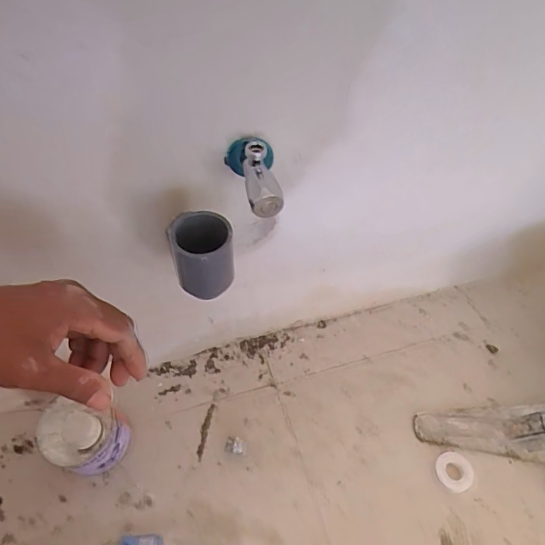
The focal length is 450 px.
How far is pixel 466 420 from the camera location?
684 mm

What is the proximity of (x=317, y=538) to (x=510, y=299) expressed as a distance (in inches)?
20.81

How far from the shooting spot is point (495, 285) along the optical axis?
832mm

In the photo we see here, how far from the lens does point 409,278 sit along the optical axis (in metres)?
0.77

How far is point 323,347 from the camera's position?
2.502 ft

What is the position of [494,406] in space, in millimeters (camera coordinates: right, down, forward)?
(347, 210, 697)

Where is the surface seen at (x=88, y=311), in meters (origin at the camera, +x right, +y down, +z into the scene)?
(-0.128, 0.027, 0.311)

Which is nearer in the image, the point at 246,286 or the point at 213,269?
the point at 213,269

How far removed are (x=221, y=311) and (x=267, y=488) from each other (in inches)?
10.15

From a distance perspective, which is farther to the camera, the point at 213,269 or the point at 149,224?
the point at 149,224

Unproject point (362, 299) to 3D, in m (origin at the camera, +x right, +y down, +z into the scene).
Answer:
(0.157, 0.048, 0.779)

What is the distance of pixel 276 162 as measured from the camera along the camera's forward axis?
1.591ft

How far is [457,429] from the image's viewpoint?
0.68 metres

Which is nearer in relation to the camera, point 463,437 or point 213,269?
point 213,269

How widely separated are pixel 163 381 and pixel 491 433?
0.51m

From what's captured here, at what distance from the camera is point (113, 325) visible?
12.70 inches

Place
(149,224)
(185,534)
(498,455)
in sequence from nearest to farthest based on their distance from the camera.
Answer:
1. (149,224)
2. (185,534)
3. (498,455)

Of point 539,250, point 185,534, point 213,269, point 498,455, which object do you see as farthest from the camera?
point 539,250

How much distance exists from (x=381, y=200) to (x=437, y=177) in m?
0.08

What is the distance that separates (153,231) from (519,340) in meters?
0.65

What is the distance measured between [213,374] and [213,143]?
0.41 m

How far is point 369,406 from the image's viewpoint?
0.70 metres

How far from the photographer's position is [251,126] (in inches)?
16.67
